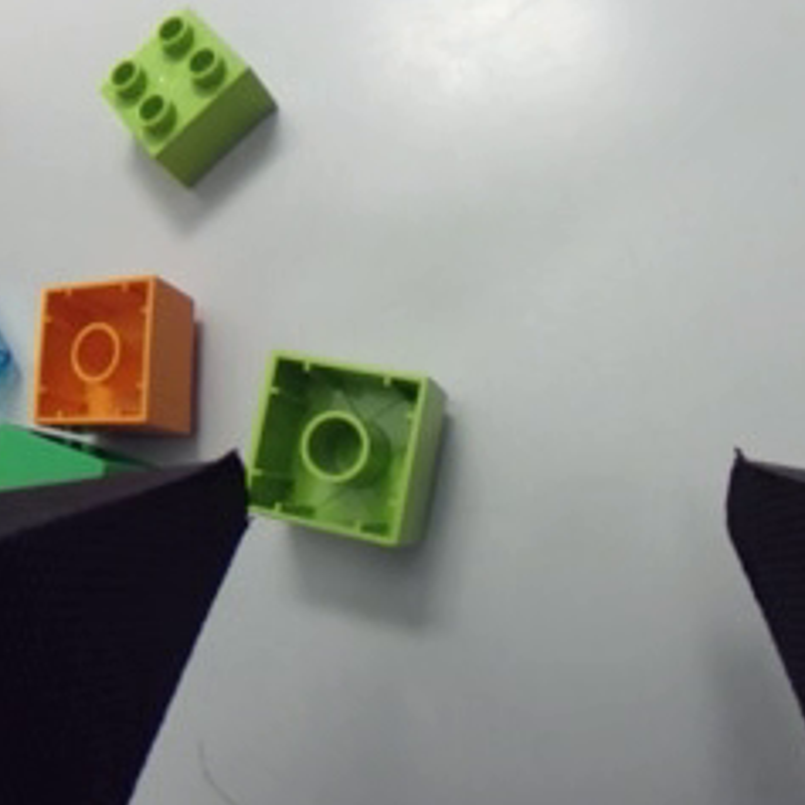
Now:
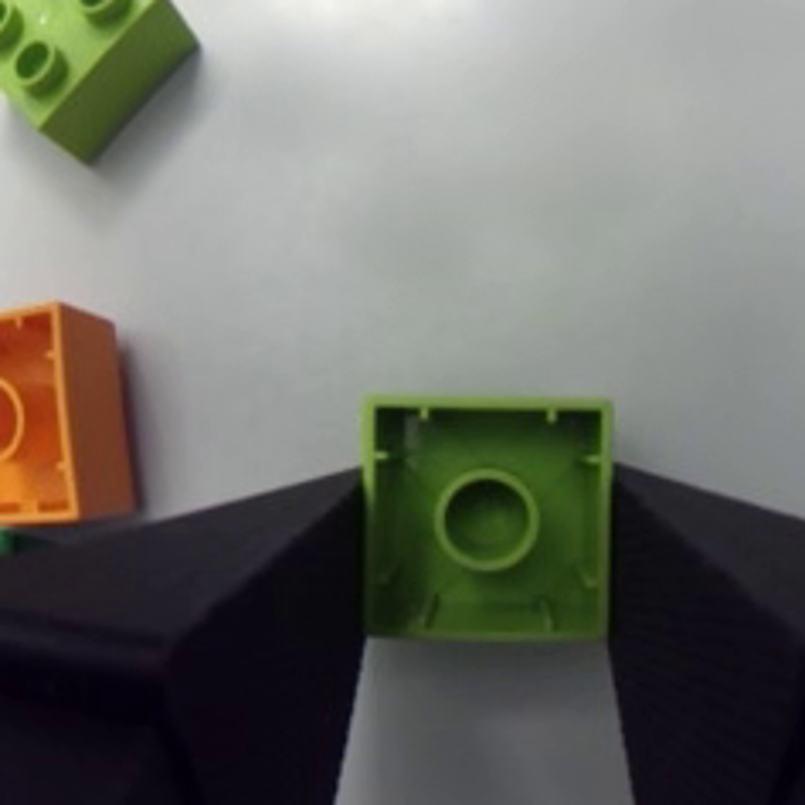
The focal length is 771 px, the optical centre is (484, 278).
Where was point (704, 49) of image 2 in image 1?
[655, 127]
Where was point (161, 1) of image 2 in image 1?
[247, 74]
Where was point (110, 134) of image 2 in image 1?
[206, 166]
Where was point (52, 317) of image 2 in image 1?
[149, 286]
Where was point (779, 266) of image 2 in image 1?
[692, 299]
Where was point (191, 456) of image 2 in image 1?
[237, 401]
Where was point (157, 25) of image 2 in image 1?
[244, 91]
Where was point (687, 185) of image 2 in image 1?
[625, 232]
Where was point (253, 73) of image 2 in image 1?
[314, 129]
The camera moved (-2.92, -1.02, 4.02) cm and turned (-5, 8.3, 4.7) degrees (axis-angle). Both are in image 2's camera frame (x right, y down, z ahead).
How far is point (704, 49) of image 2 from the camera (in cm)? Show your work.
Match in image 1: (655, 127)
Lens distortion: too large to triangulate
Estimated depth ≈ 13.1 cm
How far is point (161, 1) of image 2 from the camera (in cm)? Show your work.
Match in image 1: (247, 74)
Lens distortion: too large to triangulate
Estimated depth ≈ 11.6 cm
